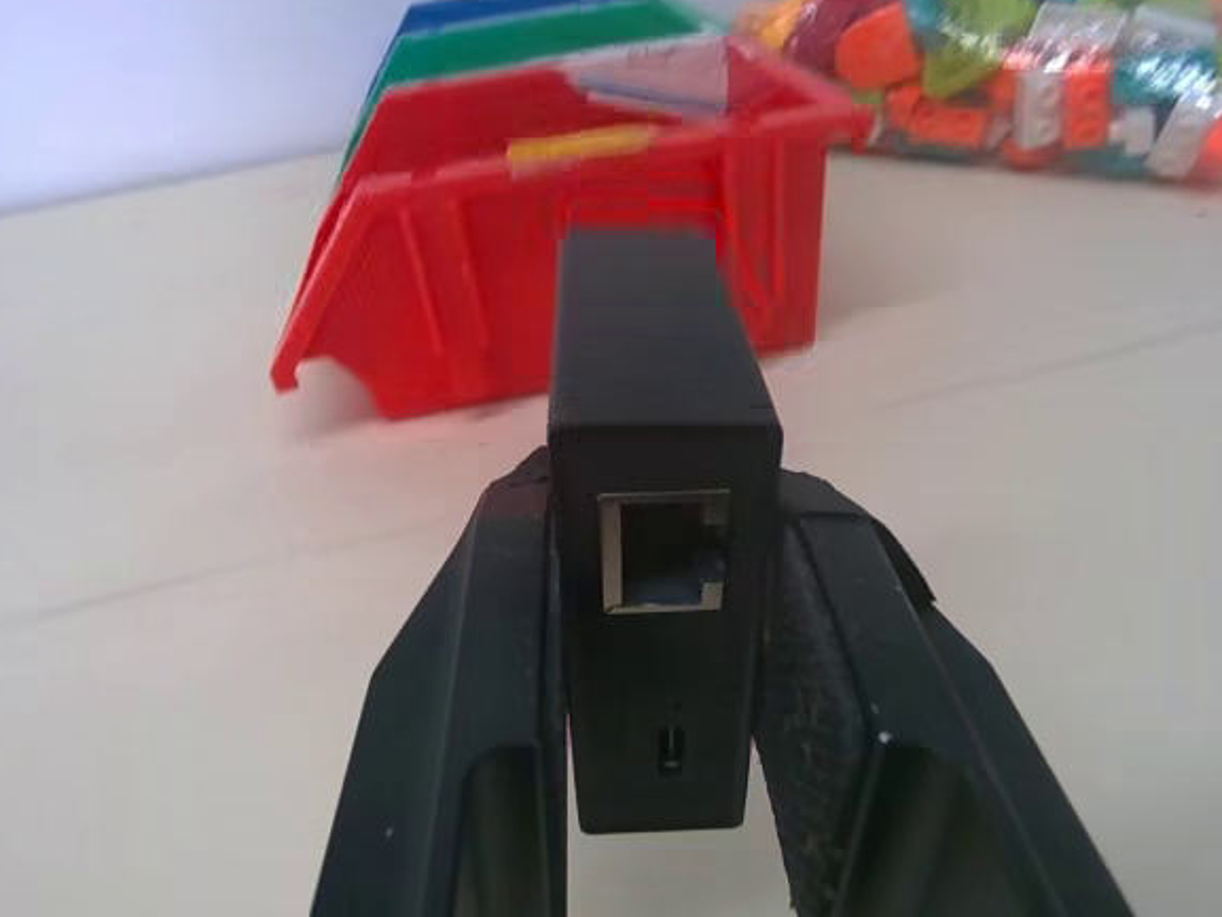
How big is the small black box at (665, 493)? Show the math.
True span ≈ 7.1 cm
Edges: (665, 231), (665, 829)
Span in the image = 829 - 231 = 598 px
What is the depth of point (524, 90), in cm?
34.1
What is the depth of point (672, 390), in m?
0.074
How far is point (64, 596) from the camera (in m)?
0.241
